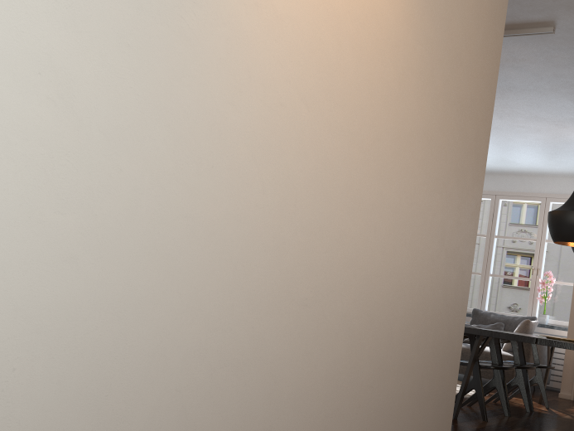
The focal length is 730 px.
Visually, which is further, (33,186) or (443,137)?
(443,137)

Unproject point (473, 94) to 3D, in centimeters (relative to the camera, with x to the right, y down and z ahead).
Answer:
(92, -59, 361)

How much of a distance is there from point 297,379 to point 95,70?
1266mm

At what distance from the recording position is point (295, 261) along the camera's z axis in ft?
7.94

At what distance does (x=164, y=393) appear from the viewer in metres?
1.95

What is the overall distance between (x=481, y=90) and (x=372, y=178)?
1200mm

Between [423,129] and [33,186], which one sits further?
[423,129]

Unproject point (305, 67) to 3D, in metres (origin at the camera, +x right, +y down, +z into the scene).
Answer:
(0.06, -0.48, 2.39)

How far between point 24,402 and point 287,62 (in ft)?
4.17

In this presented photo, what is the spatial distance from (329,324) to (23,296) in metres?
1.28

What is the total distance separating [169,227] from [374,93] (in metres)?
1.18

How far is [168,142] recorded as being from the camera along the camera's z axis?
6.26 feet

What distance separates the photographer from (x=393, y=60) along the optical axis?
289 cm

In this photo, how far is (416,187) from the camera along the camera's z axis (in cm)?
314

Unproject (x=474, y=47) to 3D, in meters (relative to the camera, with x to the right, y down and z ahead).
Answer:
(0.91, -0.82, 3.57)

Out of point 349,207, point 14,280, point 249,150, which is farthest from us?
point 349,207

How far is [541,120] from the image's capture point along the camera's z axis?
7.24m

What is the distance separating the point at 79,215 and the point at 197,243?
407 mm

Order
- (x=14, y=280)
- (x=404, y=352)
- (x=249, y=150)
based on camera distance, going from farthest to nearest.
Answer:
(x=404, y=352) > (x=249, y=150) > (x=14, y=280)

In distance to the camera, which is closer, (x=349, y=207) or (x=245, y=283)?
(x=245, y=283)

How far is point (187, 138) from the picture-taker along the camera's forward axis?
1964mm

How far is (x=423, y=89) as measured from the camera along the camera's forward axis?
313 cm

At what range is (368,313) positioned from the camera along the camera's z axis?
2.86m
